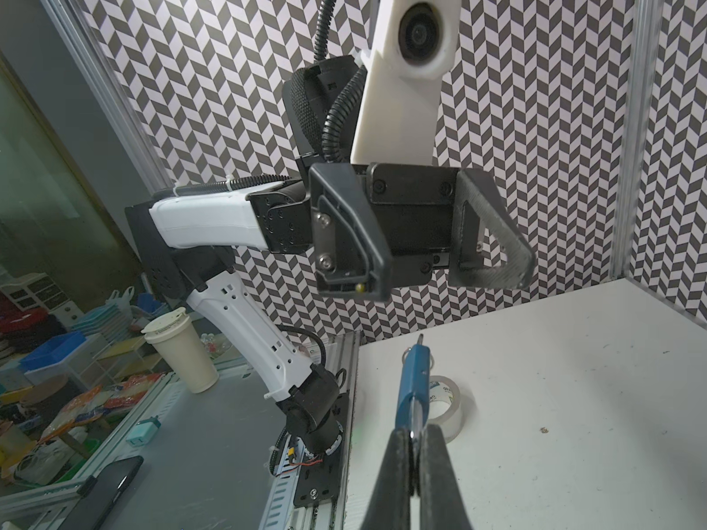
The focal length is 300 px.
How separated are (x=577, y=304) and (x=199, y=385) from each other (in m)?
0.934

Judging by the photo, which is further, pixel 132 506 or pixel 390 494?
pixel 132 506

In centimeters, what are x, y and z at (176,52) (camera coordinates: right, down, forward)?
(-30.1, -35.1, 61.5)

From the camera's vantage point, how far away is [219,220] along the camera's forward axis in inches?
13.69

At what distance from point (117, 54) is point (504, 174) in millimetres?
761

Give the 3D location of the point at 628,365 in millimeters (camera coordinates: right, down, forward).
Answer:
(493, 169, 440)

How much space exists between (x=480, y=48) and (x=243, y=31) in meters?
0.435

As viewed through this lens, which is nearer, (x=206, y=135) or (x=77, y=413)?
(x=206, y=135)

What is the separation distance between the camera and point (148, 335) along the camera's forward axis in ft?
2.412

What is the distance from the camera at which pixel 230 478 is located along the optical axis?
1.792 ft

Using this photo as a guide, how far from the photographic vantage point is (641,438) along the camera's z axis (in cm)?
34.1

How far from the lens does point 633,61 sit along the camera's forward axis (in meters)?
0.526

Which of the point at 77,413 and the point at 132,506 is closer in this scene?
the point at 132,506

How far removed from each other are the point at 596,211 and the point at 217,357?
1.075 metres

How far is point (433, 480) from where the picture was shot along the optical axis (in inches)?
2.47

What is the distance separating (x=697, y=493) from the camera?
0.270 metres

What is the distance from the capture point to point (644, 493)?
0.293 meters

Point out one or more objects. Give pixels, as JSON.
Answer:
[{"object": "lock", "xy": [410, 385]}]
